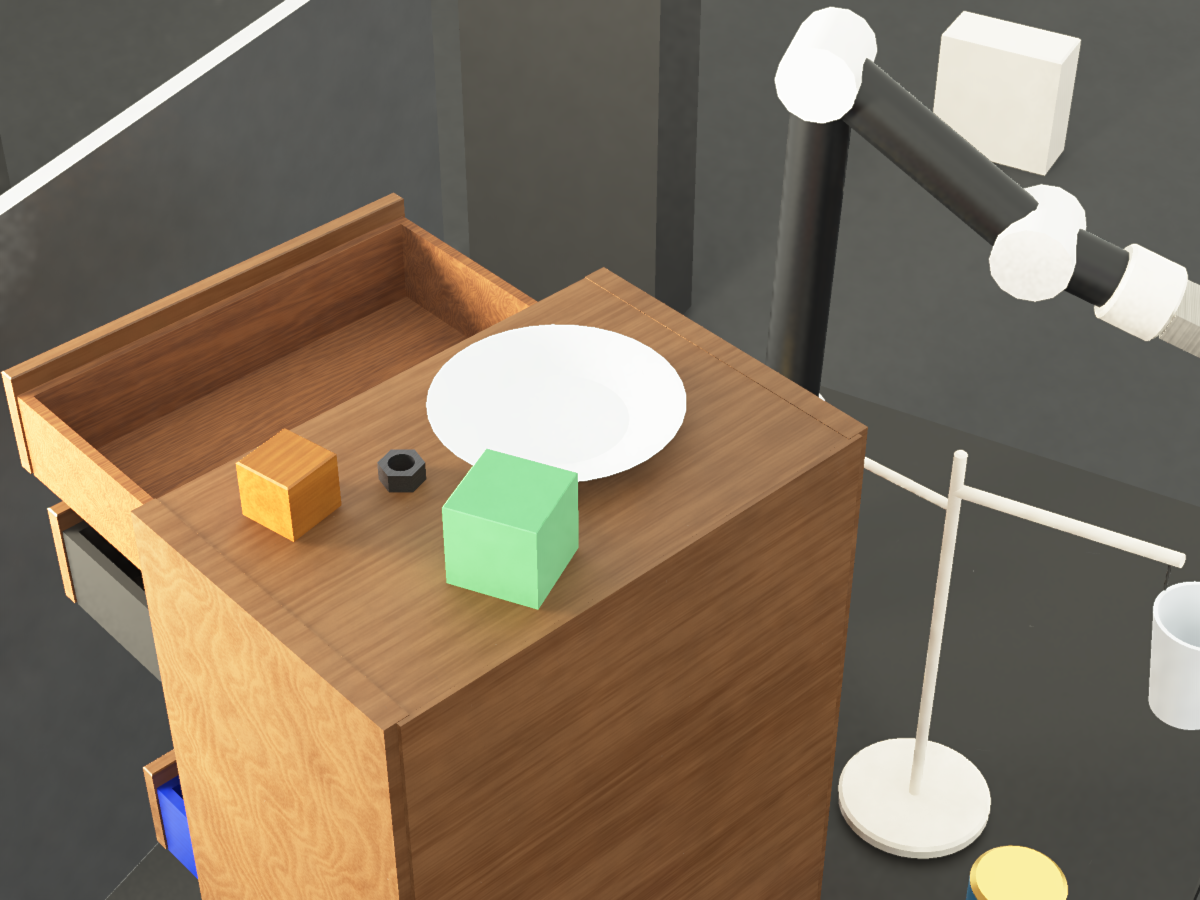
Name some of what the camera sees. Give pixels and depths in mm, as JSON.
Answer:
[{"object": "nut", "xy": [401, 471], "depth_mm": 1289}]

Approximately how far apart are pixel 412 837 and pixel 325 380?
0.457 meters

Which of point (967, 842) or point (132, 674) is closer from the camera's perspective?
point (967, 842)

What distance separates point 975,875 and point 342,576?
2.068 feet

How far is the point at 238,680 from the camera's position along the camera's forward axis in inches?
49.91

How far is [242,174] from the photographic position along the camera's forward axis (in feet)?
6.731

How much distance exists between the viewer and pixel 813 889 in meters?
1.611

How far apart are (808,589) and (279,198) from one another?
3.070 feet

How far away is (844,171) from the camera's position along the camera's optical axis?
1783 mm

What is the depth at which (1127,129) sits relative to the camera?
13.704 feet

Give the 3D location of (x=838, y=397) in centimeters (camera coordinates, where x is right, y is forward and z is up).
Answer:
(25.6, 226.3, 5.6)

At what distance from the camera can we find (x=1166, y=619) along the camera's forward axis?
5.031 ft

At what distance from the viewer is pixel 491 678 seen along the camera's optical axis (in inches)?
46.43

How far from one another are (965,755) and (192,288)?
80.6cm

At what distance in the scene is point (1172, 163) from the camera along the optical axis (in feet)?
13.373

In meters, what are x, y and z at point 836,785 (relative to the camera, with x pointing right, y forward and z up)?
(0.205, 1.830, -0.292)

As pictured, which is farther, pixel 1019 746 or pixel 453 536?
pixel 1019 746

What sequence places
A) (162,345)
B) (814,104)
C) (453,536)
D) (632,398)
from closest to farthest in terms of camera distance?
(453,536)
(632,398)
(162,345)
(814,104)
